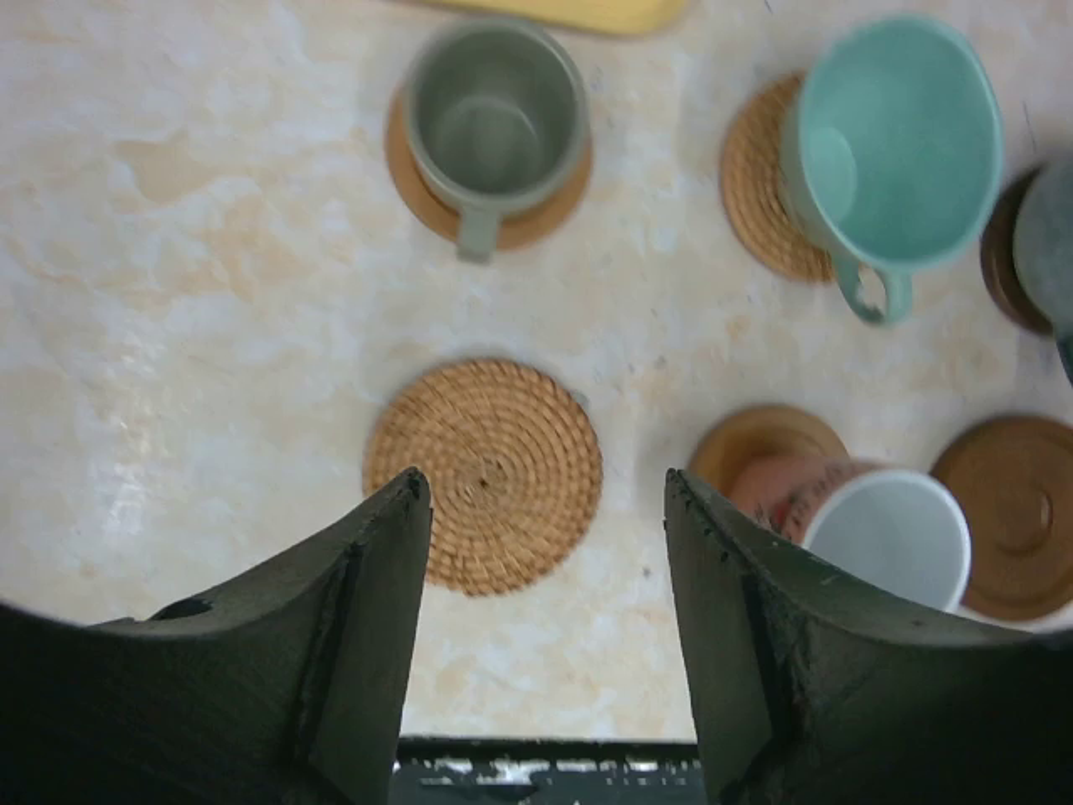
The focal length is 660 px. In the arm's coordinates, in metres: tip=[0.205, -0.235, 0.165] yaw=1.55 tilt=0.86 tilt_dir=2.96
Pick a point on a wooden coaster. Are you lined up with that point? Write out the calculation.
Wooden coaster: at (500, 440)
Going straight down, the gripper lands at: (493, 439)
Offset right in the picture: about 0.003 m
Offset up in the picture: about 0.000 m
Picture right, in the arm's axes = (cos(yaw), sin(yaw)) = (cos(1.55), sin(1.55)) = (0.021, 1.000)
Picture up, in the arm's axes = (-sin(yaw), cos(yaw)) = (-1.000, 0.021)
Move = offset right * picture right + offset up * picture up = 0.003 * (0.021, 1.000) + 0.000 * (-1.000, 0.021) = (0.000, 0.003) m
New position = tip + move = (0.205, -0.235) + (0.000, 0.003) = (0.205, -0.232) m
Distance to move = sqrt(0.000^2 + 0.003^2) = 0.003 m
Lined up (within 0.02 m)? 0.003 < 0.02, so yes
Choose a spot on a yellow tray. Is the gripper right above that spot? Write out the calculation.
Yellow tray: at (634, 24)
Going straight down, the gripper lands at: (493, 439)
Offset right in the picture: about 0.062 m
Offset up in the picture: about 0.186 m
Picture right, in the arm's axes = (cos(yaw), sin(yaw)) = (cos(1.55), sin(1.55)) = (0.021, 1.000)
Picture up, in the arm's axes = (-sin(yaw), cos(yaw)) = (-1.000, 0.021)
Move = offset right * picture right + offset up * picture up = 0.062 * (0.021, 1.000) + 0.186 * (-1.000, 0.021) = (-0.185, 0.066) m
New position = tip + move = (0.205, -0.235) + (-0.185, 0.066) = (0.020, -0.169) m
Distance to move = sqrt((-0.185)^2 + 0.066^2) = 0.196 m
Lined up (within 0.02 m)? 0.196 >= 0.02, so no
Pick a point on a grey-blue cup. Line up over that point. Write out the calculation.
Grey-blue cup: at (497, 116)
Going straight down, the gripper lands at: (493, 439)
Offset right in the picture: about 0.000 m
Offset up in the picture: about 0.138 m
Picture right, in the arm's axes = (cos(yaw), sin(yaw)) = (cos(1.55), sin(1.55)) = (0.021, 1.000)
Picture up, in the arm's axes = (-sin(yaw), cos(yaw)) = (-1.000, 0.021)
Move = offset right * picture right + offset up * picture up = 0.000 * (0.021, 1.000) + 0.138 * (-1.000, 0.021) = (-0.138, 0.003) m
New position = tip + move = (0.205, -0.235) + (-0.138, 0.003) = (0.067, -0.232) m
Distance to move = sqrt((-0.138)^2 + 0.003^2) = 0.138 m
Lined up before the move (within 0.02 m)? 0.138 >= 0.02, so no
